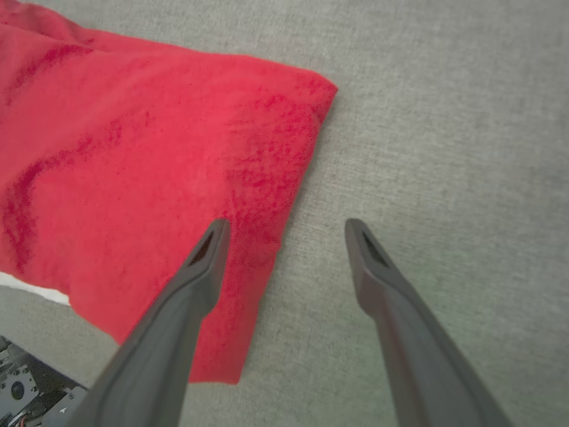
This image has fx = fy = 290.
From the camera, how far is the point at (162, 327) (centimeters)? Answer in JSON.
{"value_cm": 6.7}
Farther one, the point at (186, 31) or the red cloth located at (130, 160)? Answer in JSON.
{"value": "point at (186, 31)"}
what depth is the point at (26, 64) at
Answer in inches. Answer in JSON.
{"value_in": 6.2}
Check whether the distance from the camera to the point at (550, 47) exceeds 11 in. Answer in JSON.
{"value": false}
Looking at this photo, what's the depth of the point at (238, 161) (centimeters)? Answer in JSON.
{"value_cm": 13.1}
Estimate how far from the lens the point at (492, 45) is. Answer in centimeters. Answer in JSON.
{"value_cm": 14.3}
